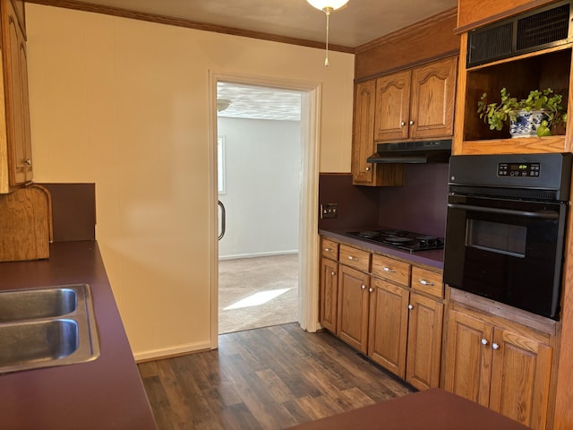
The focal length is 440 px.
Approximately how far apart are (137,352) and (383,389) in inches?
68.6

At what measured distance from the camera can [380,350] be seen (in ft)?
9.95

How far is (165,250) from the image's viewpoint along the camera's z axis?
3145 millimetres

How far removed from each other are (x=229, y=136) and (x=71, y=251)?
14.1ft

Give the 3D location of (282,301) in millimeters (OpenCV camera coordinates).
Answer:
(-43, 923, 4648)

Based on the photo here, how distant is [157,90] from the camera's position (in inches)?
118

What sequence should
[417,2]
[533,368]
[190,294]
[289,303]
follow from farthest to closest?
1. [289,303]
2. [190,294]
3. [417,2]
4. [533,368]

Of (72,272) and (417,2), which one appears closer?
(72,272)

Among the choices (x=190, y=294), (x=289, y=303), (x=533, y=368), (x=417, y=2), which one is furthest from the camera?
(x=289, y=303)

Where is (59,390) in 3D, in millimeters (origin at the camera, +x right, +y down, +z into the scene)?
(-531, 410, 1019)

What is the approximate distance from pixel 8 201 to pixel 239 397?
1.76m

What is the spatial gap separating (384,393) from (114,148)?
239cm

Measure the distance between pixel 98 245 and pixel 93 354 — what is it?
182 cm

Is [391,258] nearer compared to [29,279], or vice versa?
[29,279]

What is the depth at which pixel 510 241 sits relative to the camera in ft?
6.74

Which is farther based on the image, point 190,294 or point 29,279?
point 190,294

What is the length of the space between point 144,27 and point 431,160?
2.10m

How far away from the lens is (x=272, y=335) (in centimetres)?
367

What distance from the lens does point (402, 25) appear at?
9.97ft

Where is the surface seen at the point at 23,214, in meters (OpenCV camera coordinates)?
(-1.48, 0.00, 2.45)

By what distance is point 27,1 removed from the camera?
103 inches

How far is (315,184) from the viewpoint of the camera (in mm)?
3596

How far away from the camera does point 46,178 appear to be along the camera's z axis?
2.76 metres
